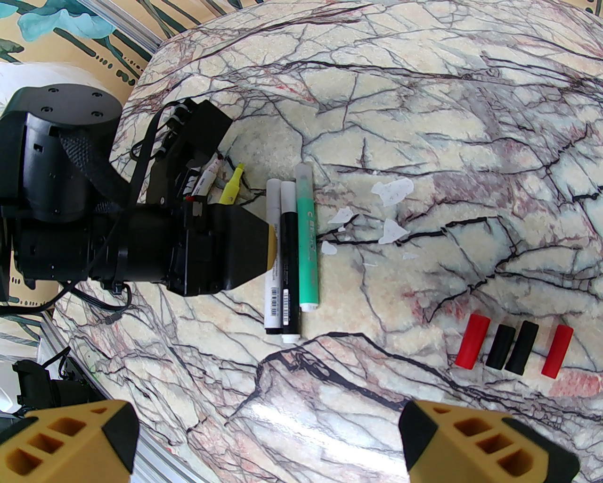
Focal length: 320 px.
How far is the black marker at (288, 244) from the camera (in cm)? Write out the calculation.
True span ≈ 14.4 cm
Opposite edges: (287, 181), (291, 343)
Span in pixels = √((291 − 287)² + (343 − 181)²) = 162 px
Distance = focal length × true span / span in pixels = 320 × 14.4 / 162 = 28.4 cm
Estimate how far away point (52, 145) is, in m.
0.11
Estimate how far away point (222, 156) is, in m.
0.36
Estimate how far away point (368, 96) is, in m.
0.28
